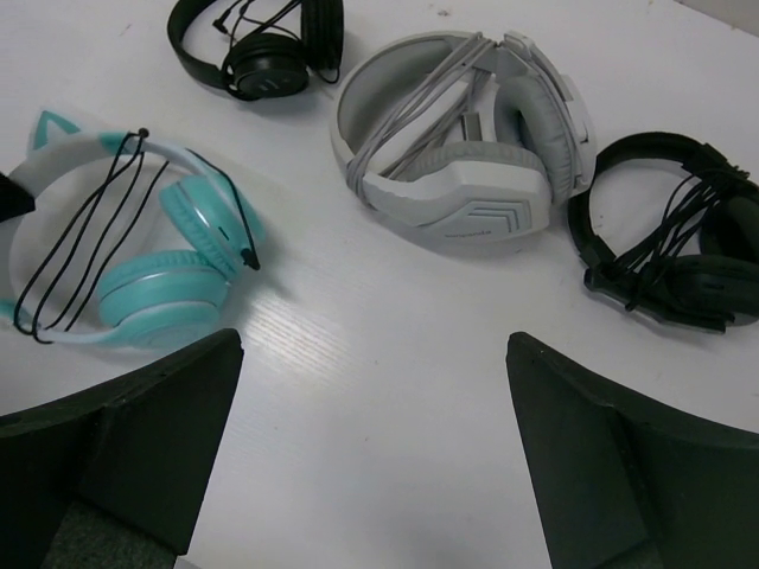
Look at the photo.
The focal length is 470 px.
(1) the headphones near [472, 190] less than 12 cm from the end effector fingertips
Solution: No
